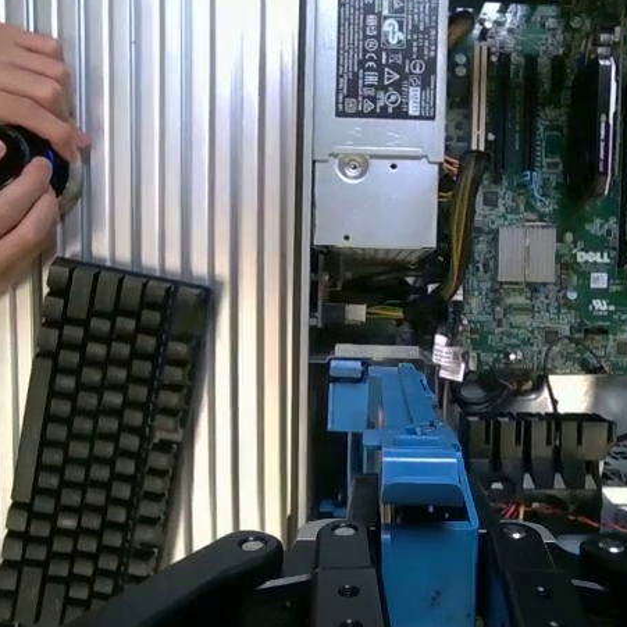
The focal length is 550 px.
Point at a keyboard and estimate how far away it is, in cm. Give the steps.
Position in the image: (114, 387)
Edges: (18, 453), (175, 479)
Apparent span = √((175 − 18)² + (479 − 453)²) = 159 px
Actual span ≈ 12.0 cm
Distance = focal length × actual span ÷ apparent span = 550 × 12.0 ÷ 159 = 41.5 cm
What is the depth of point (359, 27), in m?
0.271
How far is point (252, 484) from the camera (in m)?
0.459
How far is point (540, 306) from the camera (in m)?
0.431
